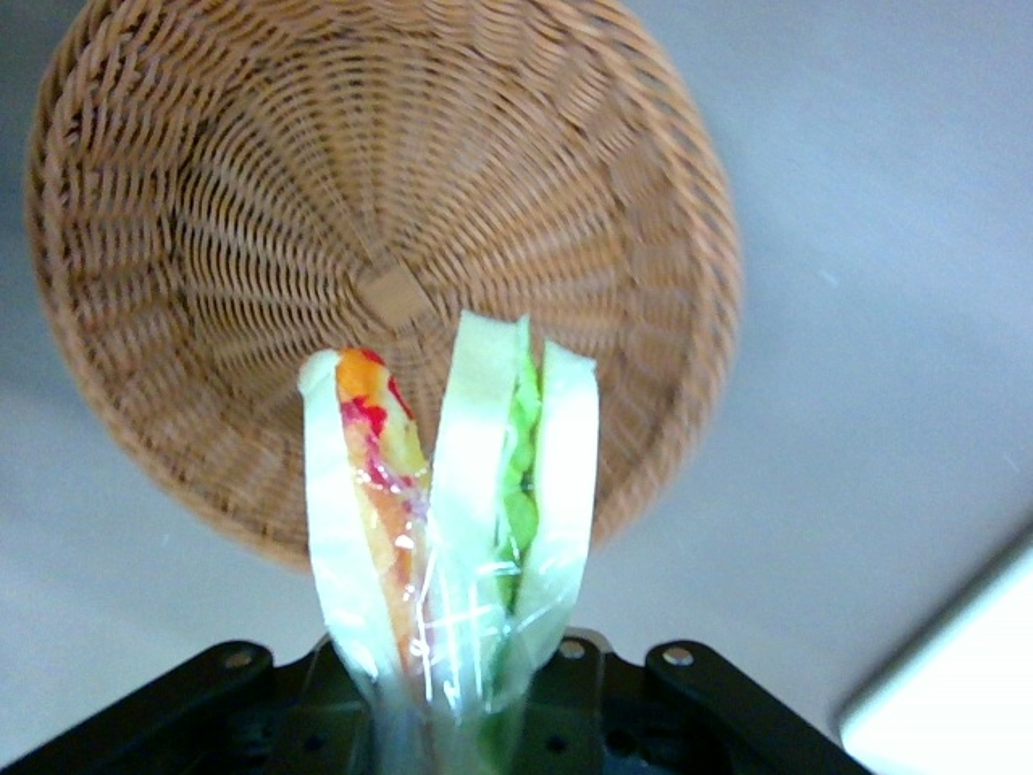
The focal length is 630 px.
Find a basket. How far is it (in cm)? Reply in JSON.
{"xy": [270, 181], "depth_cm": 27.5}
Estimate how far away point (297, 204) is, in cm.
27.9
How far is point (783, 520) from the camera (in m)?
0.352
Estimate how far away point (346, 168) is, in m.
0.270
